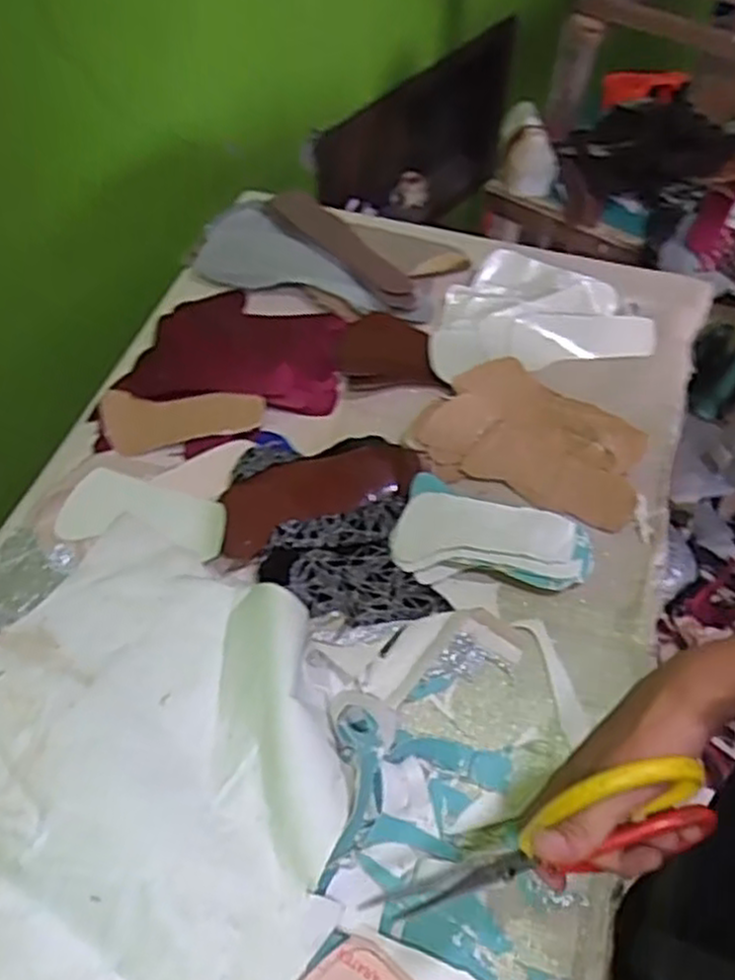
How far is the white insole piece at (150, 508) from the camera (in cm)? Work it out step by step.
Endpoints: (63, 503), (225, 525)
Real size: about 15.0 cm
Size in pixels = sqrt((225 - 63)^2 + (525 - 503)^2) = 163 px
Focal length: about 770 px
Distance = focal length * real size / size in pixels = 770 * 15.0 / 163 = 70.9 cm
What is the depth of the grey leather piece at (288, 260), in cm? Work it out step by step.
Endpoints: (192, 268), (381, 305)
Real size: about 22.9 cm
Size in pixels = sqrt((381 - 192)^2 + (305 - 268)^2) = 193 px
Distance = focal length * real size / size in pixels = 770 * 22.9 / 193 = 91.4 cm
